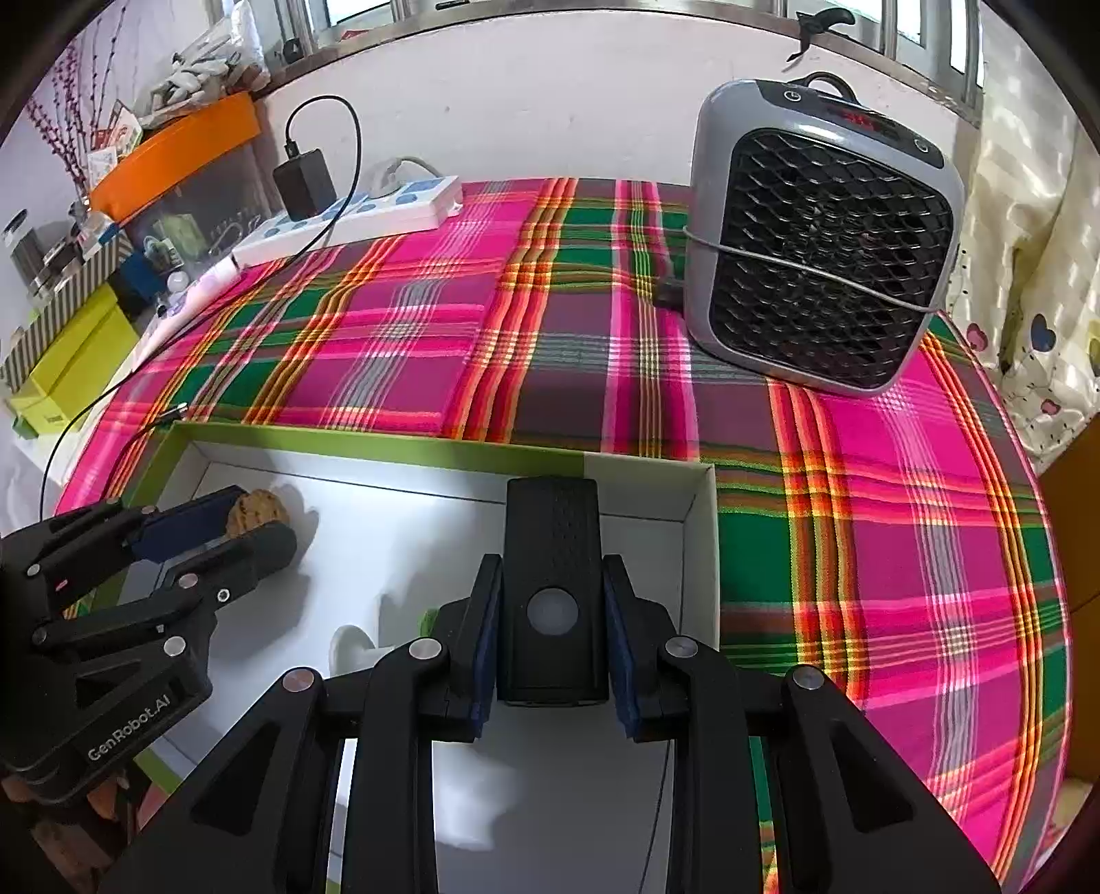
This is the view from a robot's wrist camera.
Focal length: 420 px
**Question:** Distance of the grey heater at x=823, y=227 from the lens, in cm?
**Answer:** roughly 11.1 centimetres

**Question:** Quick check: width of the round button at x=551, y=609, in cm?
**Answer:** roughly 1.3 centimetres

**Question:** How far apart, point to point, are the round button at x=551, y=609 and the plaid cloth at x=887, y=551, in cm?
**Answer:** roughly 13.8 centimetres

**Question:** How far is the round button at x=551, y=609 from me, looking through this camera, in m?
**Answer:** roughly 0.102 metres

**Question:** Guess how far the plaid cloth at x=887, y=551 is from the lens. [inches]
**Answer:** roughly 5.0 inches

